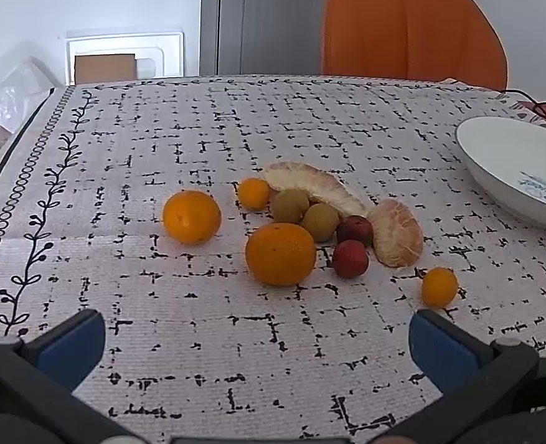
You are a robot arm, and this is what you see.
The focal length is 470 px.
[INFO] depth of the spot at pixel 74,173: 38 centimetres
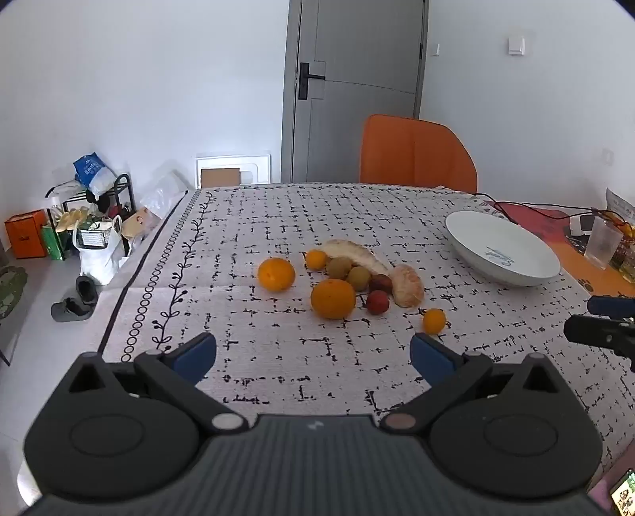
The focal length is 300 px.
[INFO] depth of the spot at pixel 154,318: 26 centimetres
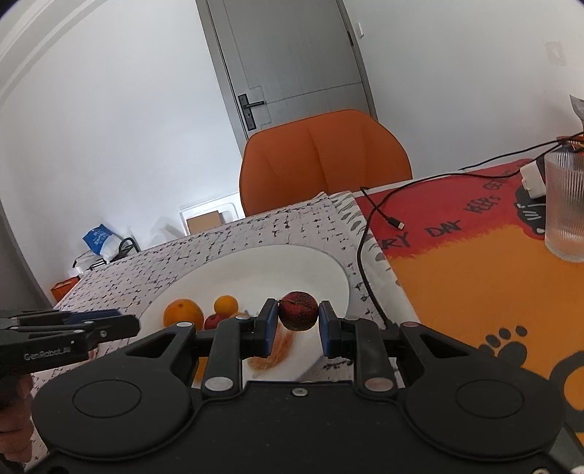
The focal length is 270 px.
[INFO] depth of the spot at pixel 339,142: 75 centimetres
